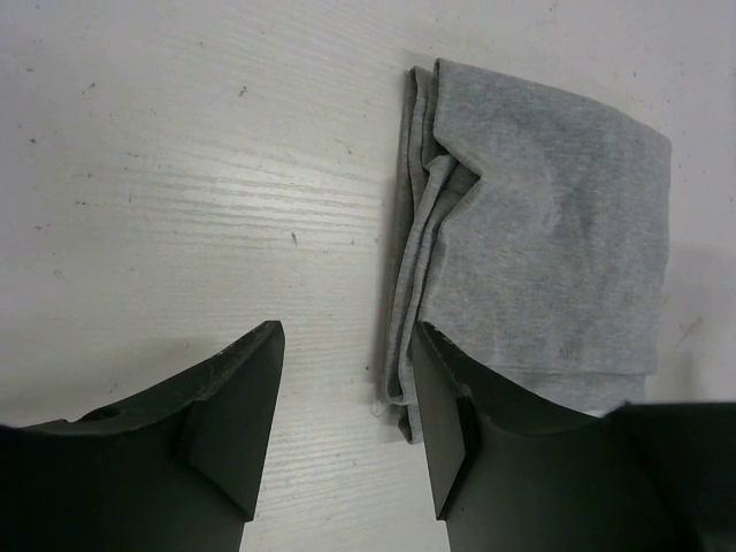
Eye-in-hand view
please estimate depth for the spot at pixel (413, 323)
[cm] 22.1 cm.
please estimate depth for the spot at pixel (303, 430)
[cm] 20.4 cm.
please estimate depth for the spot at pixel (603, 200)
[cm] 27.5 cm.
please estimate depth for the spot at pixel (386, 384)
[cm] 21.9 cm.
please estimate depth for the spot at pixel (679, 107)
[cm] 37.4 cm.
please estimate depth for the spot at pixel (305, 533)
[cm] 20.6 cm.
What distance separates the spot at pixel (174, 98) from the camera (cm)? 17.3 cm.
Judging from the image, how far is the spot at pixel (603, 200) from the spot at pixel (305, 533) (cm)? 25.2 cm.
